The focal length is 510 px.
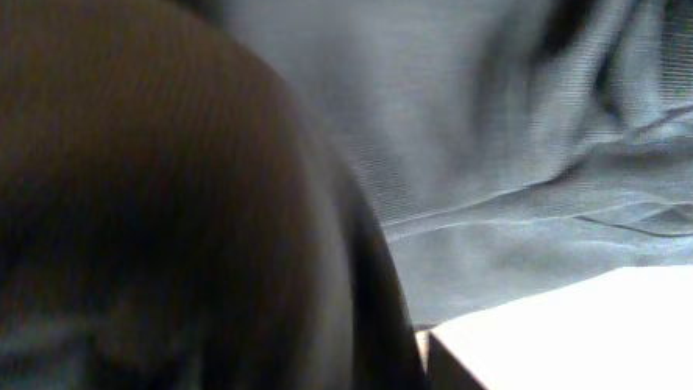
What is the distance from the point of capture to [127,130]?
110mm

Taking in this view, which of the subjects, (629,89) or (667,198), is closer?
(629,89)

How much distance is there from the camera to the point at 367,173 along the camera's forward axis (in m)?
0.159

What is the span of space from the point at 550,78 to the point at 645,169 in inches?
1.67

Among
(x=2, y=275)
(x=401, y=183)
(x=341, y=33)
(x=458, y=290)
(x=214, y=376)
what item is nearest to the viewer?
(x=214, y=376)

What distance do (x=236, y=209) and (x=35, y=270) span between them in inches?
1.88

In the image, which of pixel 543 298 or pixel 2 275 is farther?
pixel 543 298

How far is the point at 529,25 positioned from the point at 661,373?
0.303m

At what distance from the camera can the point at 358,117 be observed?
149mm

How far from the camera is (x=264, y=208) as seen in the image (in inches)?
4.45

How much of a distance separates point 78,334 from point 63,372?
0.041 ft

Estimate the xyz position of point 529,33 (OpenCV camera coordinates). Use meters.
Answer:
(0.046, -0.040, 0.126)

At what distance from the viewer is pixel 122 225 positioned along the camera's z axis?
113 mm

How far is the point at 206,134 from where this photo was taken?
11.1cm

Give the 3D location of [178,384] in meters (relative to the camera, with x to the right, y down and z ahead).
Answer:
(-0.022, 0.025, 0.067)

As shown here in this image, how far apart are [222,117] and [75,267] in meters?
0.048

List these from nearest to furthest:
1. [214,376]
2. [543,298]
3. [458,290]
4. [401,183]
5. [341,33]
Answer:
1. [214,376]
2. [341,33]
3. [401,183]
4. [458,290]
5. [543,298]

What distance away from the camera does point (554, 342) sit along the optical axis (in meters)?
0.275

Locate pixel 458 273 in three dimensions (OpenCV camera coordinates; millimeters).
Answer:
(43, 30, 200)

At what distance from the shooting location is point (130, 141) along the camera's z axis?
11.0cm

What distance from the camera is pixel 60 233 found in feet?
0.368

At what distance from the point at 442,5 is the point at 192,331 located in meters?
0.100

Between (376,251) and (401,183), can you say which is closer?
(376,251)
